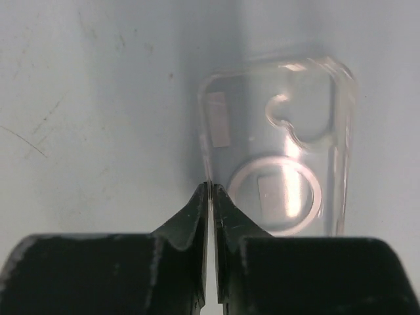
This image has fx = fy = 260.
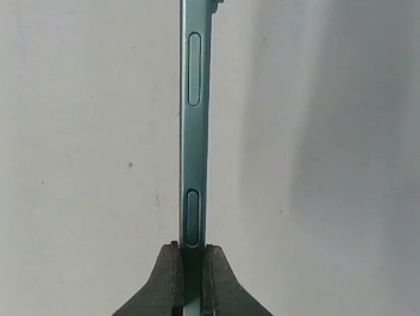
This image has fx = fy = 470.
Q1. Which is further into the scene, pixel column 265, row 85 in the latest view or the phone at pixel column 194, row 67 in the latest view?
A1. pixel column 265, row 85 in the latest view

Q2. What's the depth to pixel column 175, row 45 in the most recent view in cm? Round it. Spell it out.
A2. thirty-three centimetres

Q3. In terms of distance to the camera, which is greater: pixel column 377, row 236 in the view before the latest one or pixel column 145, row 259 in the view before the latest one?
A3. pixel column 377, row 236 in the view before the latest one

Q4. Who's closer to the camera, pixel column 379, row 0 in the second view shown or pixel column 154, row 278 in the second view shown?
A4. pixel column 154, row 278 in the second view shown

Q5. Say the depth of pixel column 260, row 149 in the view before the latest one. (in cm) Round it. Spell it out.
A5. fifteen centimetres

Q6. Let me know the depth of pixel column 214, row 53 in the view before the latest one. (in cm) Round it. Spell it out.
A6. thirteen centimetres

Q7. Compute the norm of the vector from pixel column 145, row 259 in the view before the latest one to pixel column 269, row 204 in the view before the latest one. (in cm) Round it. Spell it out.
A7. thirteen centimetres

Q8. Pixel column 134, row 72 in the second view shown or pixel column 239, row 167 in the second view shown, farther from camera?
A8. pixel column 134, row 72 in the second view shown

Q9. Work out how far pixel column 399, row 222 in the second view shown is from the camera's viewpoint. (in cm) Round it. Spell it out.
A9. twenty-four centimetres

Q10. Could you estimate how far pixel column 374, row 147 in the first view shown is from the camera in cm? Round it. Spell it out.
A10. fourteen centimetres

